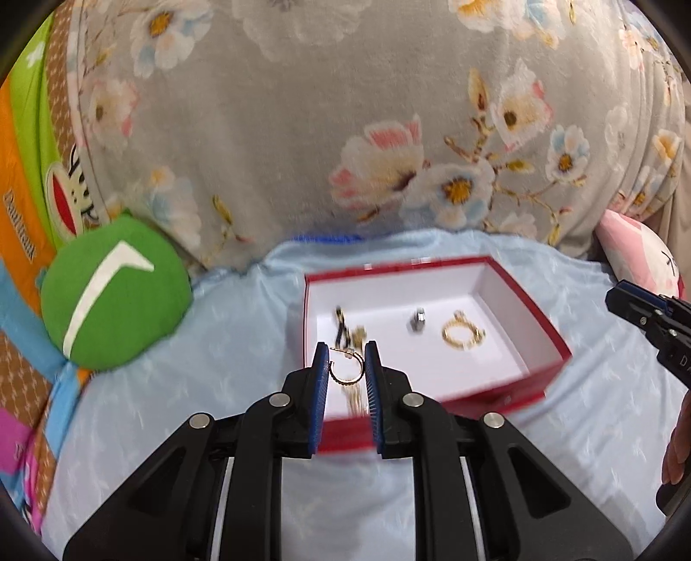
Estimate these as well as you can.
3D dist the spot at pixel column 524, row 218 to the spot at pixel column 476, row 212 (metres): 0.146
depth of the spot at pixel column 309, row 505 (metres): 0.206
Distance (the spot at pixel column 167, row 123, the spot at pixel column 466, row 222) (metres): 0.644
farther from viewpoint the spot at pixel column 503, row 168 vs the spot at pixel column 167, row 123: spot at pixel column 503, row 168
range the spot at pixel column 309, row 505 to the spot at pixel column 503, row 168 (metres): 0.655
the spot at pixel column 254, row 253 depth from viewpoint (metres): 0.548
measured depth of the spot at pixel column 476, row 212 (metres): 0.538
the spot at pixel column 524, row 218 z distance from camera (metres): 0.540
